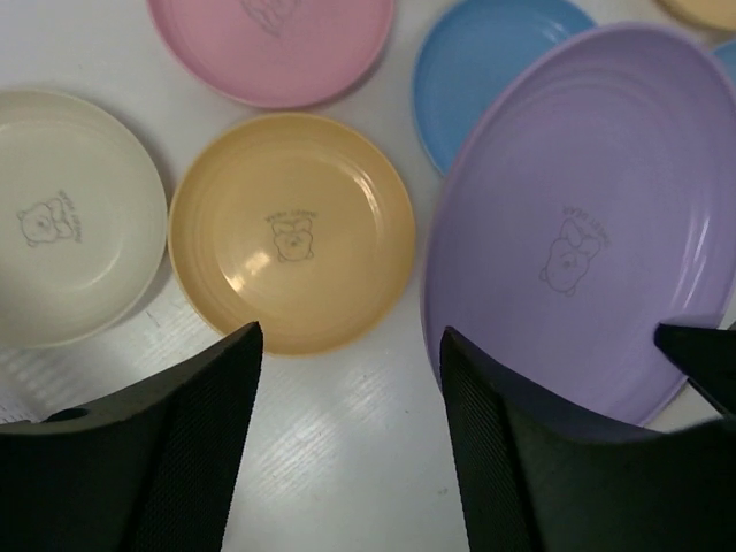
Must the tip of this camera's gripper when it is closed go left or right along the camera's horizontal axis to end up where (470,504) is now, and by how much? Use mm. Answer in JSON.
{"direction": "right", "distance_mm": 30}

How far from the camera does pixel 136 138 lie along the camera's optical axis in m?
0.370

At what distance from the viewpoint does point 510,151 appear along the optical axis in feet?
0.583

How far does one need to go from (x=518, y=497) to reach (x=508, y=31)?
43.2 centimetres

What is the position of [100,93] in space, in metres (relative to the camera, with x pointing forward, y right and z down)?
(0.367, -0.219, -0.153)

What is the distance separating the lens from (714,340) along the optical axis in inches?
9.22

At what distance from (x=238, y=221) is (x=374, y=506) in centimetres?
28.1

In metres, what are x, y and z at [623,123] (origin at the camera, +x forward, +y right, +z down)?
(0.198, 0.114, -0.069)

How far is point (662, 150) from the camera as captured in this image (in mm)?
212

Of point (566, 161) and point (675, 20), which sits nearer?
point (566, 161)

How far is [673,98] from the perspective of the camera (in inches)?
7.71

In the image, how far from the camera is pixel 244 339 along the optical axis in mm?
129

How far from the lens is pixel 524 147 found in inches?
7.12

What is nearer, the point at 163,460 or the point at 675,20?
the point at 163,460

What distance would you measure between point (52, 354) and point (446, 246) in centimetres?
35.6

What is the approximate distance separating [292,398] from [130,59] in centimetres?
31.6

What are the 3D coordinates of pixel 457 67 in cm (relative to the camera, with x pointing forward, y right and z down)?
(39.8, 8.1, -18.8)

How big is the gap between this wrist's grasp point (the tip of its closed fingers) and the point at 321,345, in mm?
243

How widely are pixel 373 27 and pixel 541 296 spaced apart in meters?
0.291

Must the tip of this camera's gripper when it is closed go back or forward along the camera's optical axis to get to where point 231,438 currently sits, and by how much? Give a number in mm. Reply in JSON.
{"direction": "back", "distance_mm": 32}

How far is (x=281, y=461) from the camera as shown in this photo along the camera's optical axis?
0.393 metres

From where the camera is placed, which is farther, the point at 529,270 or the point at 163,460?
the point at 529,270

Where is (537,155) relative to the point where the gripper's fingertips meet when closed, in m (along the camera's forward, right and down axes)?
(0.036, 0.077, -0.069)

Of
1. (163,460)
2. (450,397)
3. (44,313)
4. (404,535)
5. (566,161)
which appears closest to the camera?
(163,460)

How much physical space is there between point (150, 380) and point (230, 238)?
0.303 m

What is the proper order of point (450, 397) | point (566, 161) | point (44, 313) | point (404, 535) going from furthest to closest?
point (404, 535) > point (44, 313) > point (566, 161) > point (450, 397)

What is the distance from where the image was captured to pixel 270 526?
0.393 meters
